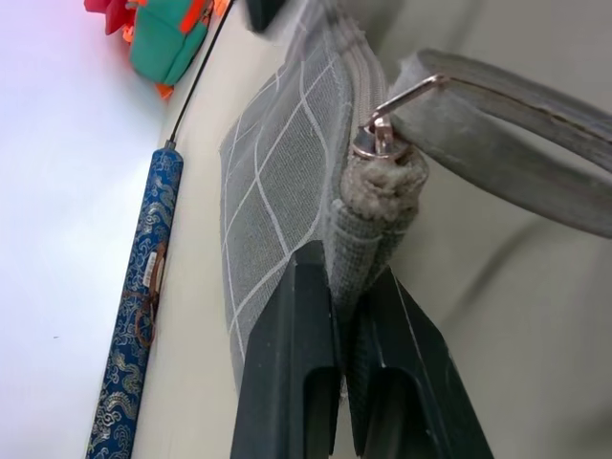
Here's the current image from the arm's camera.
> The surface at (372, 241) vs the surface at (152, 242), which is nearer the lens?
the surface at (372, 241)
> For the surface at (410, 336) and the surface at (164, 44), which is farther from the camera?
the surface at (164, 44)
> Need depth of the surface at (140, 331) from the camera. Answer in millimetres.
365 millimetres
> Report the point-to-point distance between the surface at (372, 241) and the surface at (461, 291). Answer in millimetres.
46 millimetres
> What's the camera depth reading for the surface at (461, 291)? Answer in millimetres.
94 millimetres
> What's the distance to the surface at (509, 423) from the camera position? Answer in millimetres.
77 millimetres
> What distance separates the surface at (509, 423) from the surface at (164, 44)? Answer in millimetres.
656 millimetres
